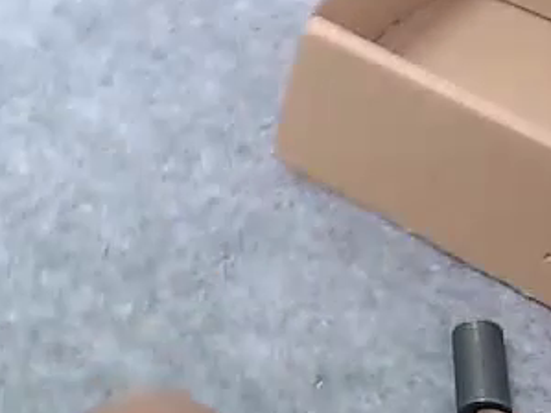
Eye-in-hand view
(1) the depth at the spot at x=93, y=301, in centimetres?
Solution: ~29.6 centimeters
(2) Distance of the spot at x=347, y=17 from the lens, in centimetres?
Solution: ~36.8 centimeters
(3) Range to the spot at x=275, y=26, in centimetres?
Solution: ~42.4 centimeters
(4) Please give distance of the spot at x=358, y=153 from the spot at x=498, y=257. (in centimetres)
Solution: ~6.6 centimeters
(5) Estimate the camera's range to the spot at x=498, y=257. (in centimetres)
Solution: ~32.5 centimeters
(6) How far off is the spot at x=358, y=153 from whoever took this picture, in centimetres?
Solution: ~33.3 centimeters
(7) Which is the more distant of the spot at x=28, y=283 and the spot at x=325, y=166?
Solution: the spot at x=325, y=166
